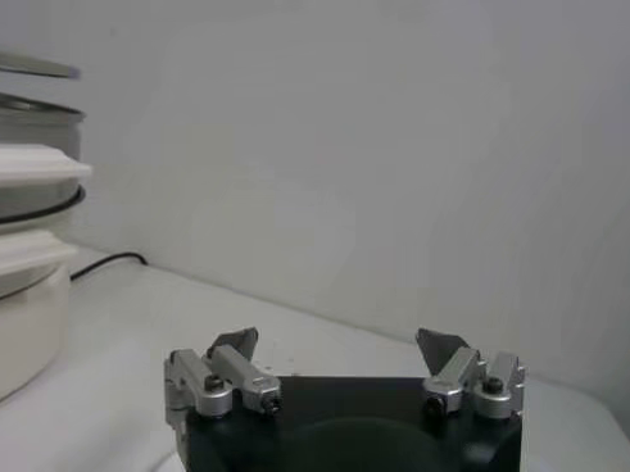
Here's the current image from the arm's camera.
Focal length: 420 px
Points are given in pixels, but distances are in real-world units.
- How distant is pixel (588, 343) from pixel (176, 104)?
- The distance is about 59.9 cm.
- Checking: how far is pixel (424, 271) from my camera right now?
- About 51.6 cm.
- Please give distance of pixel (433, 36) from pixel (424, 271).
- 27.0 cm
- Please verify whether the lens is less than 100 cm from pixel (152, 131).
- yes
- Compared with pixel (433, 36), is pixel (176, 104) closer to the camera?
- no
